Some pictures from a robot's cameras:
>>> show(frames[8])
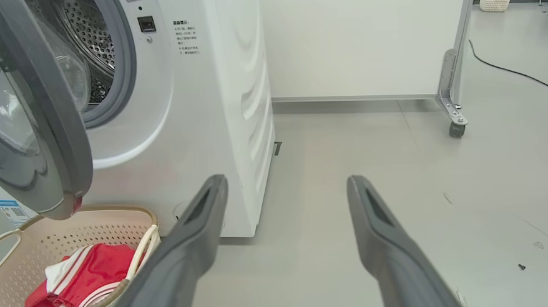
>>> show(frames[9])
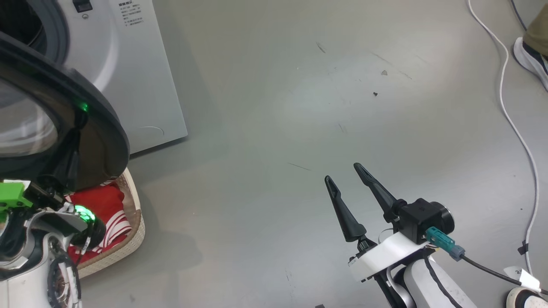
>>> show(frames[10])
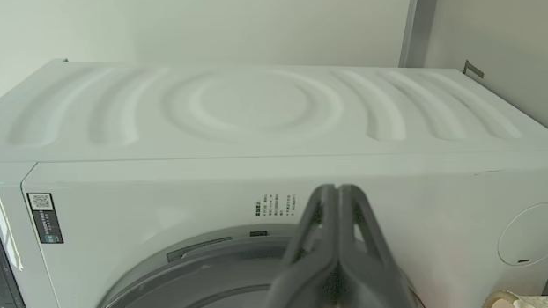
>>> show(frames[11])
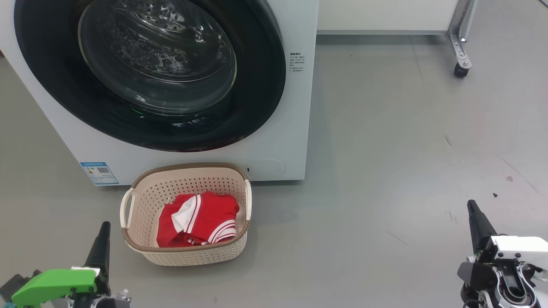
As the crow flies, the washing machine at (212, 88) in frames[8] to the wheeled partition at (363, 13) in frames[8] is 67.5 cm.
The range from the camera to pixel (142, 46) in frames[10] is 101.4 cm.
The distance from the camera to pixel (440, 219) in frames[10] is 49.4 cm.
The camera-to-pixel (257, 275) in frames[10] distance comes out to 49.4 cm.
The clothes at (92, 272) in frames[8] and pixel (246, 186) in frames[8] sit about 30.7 cm from each other.
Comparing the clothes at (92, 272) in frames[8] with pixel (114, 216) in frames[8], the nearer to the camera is the clothes at (92, 272) in frames[8].
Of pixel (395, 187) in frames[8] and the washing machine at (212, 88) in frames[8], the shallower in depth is the washing machine at (212, 88) in frames[8].
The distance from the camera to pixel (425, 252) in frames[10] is 51.5 cm.
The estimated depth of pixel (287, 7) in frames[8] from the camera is 97.3 cm.
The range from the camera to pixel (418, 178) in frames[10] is 47.4 cm.
